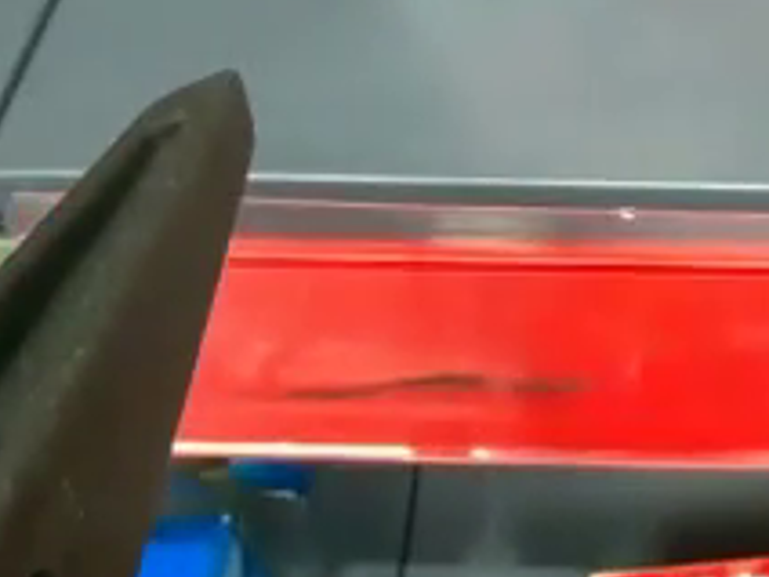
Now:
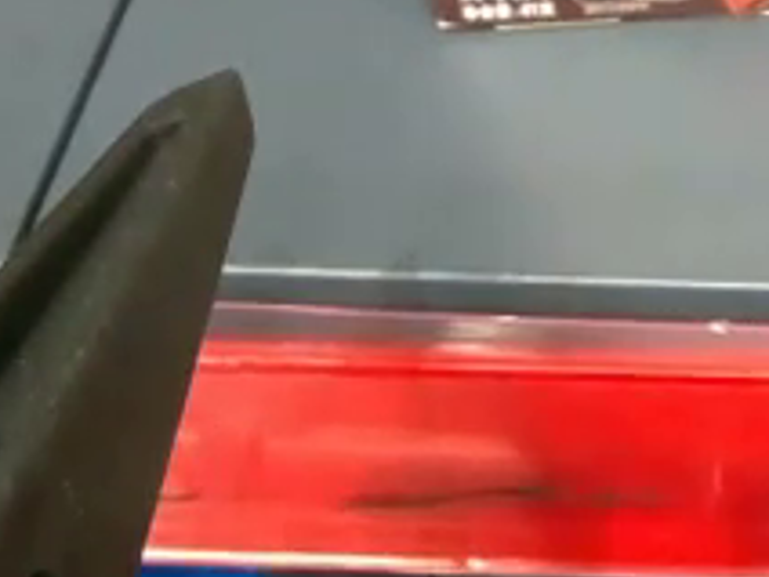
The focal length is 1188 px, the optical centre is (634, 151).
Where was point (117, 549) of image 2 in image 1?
on the gripper
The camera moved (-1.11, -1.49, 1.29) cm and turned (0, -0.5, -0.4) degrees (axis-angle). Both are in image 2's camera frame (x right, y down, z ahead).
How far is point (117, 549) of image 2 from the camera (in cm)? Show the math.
Same point in image 1: it moves with the camera, so can't triangulate
Estimated depth ~ 8.9 cm
